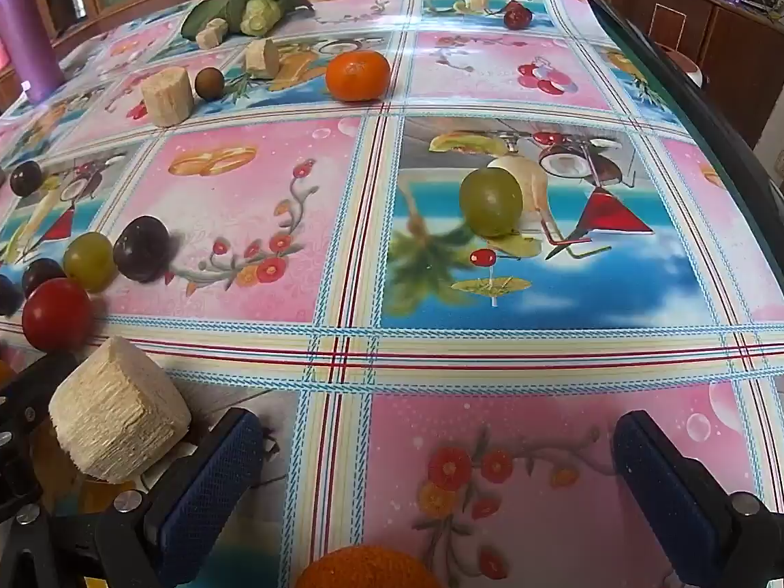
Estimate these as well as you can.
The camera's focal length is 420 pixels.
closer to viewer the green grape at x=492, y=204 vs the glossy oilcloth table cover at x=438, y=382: The glossy oilcloth table cover.
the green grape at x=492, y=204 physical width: 2.3 centimeters.
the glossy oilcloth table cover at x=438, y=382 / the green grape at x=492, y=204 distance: 6.4 centimeters.
